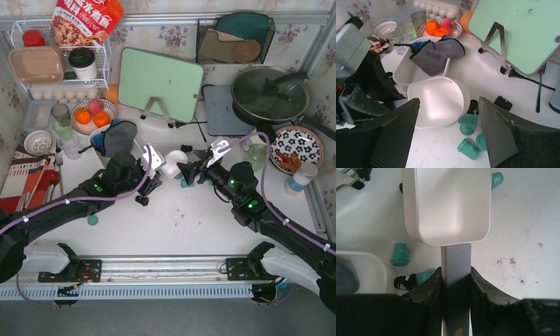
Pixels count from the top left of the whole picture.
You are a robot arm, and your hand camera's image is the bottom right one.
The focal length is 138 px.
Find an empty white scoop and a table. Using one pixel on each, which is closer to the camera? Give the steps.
Empty white scoop: pixel (451, 206), depth ≈ 15.0 cm
Table: pixel (518, 231), depth ≈ 28.5 cm
Depths: 15.0 < 28.5
Answer: empty white scoop
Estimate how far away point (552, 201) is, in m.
0.290
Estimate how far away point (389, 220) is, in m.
0.322
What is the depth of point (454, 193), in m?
0.149
